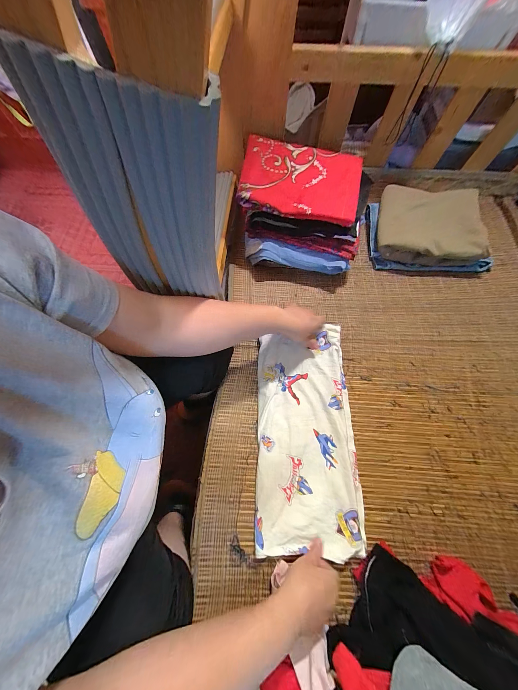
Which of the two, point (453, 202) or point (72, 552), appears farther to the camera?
point (453, 202)

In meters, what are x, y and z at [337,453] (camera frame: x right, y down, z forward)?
(0.151, 0.208, 0.436)

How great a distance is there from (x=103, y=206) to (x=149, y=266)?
8.9 cm

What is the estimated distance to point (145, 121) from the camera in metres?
0.157

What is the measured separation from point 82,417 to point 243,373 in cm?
31.6

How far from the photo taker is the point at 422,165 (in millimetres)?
630

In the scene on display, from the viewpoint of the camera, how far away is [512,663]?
0.295 meters

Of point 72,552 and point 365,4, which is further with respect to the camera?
point 365,4

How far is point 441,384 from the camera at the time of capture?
0.487m

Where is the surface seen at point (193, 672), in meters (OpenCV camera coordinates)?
(-0.063, 0.315, 0.219)

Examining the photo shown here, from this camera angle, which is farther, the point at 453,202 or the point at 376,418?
the point at 453,202

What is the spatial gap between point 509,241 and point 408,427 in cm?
57.3

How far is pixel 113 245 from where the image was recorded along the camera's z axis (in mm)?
271

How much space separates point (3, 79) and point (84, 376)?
4.303 ft

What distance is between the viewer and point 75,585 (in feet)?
0.595

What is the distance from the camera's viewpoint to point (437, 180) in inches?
24.88

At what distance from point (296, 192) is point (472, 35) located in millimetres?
372

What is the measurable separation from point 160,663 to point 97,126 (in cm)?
47.1

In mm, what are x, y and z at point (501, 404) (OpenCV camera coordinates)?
(491, 120, 461)

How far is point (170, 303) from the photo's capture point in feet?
1.054

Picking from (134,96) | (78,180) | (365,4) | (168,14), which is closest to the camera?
(168,14)

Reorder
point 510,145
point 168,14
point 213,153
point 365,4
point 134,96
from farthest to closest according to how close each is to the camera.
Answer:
point 510,145 > point 365,4 > point 213,153 > point 134,96 > point 168,14

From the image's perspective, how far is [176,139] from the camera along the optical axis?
0.166 meters
